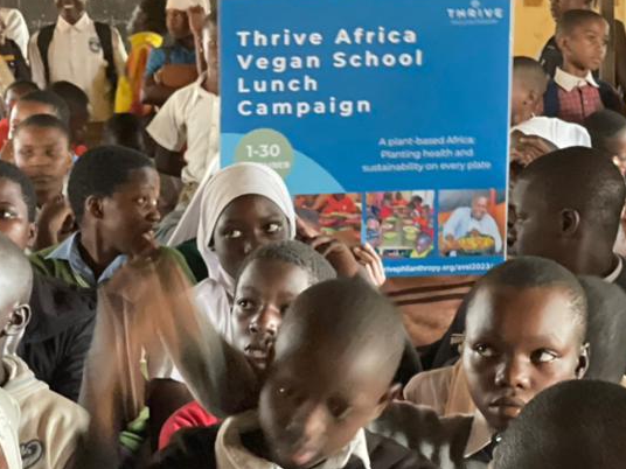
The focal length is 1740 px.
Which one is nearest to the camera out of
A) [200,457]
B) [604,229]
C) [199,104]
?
[200,457]

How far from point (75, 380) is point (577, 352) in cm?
136

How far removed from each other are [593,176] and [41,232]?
207 cm

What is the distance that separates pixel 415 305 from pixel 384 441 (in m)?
1.82

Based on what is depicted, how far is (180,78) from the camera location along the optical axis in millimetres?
8334

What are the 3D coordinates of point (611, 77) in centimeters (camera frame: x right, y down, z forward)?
(145, -76, 855)

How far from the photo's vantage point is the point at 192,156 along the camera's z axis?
728cm

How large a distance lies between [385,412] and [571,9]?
549cm

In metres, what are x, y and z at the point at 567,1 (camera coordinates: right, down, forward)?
(1.27, -1.16, 8.76)

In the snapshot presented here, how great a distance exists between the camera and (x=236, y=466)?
8.37 ft

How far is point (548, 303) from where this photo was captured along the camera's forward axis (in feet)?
9.63

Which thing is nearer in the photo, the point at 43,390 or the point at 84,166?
the point at 43,390

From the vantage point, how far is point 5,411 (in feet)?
8.28

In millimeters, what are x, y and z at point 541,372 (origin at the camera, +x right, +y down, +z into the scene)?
(377, 229, 2872)

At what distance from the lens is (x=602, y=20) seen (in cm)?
758

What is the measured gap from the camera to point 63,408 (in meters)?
3.14

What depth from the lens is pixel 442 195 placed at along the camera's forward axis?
465 centimetres

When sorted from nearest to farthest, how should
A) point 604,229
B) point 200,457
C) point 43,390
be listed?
1. point 200,457
2. point 43,390
3. point 604,229

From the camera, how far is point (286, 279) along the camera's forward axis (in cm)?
327

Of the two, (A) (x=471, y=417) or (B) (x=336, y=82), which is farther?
(B) (x=336, y=82)

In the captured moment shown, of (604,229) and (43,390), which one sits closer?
(43,390)

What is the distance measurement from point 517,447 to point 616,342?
1442mm

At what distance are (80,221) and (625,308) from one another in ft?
6.28
